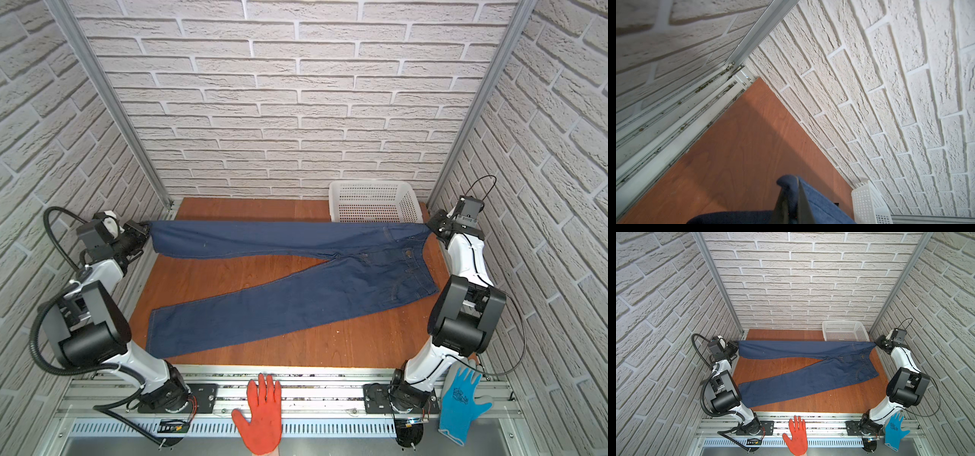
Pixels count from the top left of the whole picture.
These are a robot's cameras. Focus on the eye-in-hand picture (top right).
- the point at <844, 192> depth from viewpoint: 25 inches
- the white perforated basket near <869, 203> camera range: 23 inches
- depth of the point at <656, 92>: 8 inches
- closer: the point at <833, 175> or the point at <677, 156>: The point at <677, 156>
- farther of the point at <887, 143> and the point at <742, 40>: The point at <887, 143>
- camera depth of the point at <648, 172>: 7 inches
